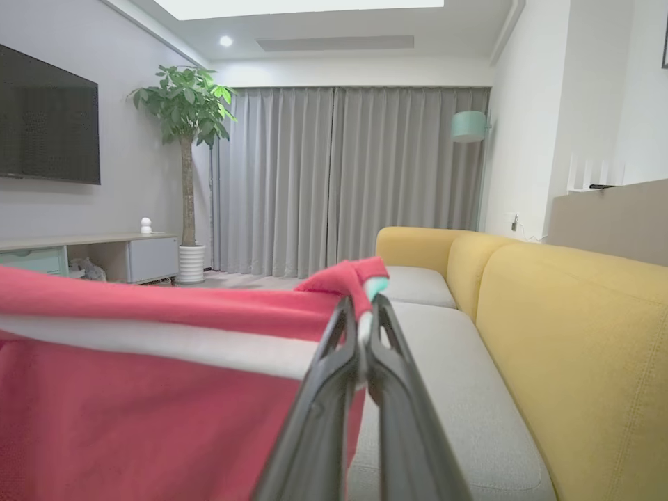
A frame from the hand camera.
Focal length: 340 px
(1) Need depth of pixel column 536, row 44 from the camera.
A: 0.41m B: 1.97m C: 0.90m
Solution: B
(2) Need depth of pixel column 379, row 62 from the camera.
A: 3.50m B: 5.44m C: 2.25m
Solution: A
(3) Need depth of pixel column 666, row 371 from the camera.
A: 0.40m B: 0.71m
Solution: A
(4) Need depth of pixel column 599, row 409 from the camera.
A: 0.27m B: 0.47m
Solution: B
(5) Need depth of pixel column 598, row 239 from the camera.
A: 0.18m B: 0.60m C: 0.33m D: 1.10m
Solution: D
